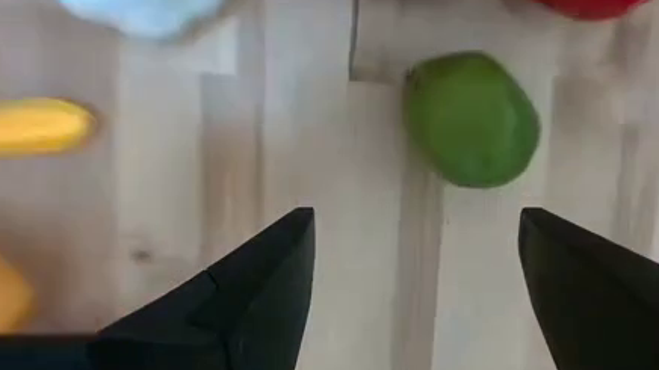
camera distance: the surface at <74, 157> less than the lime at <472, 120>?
No
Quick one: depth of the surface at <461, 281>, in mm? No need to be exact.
Approximately 213 mm
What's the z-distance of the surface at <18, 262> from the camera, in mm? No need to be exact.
Approximately 204 mm
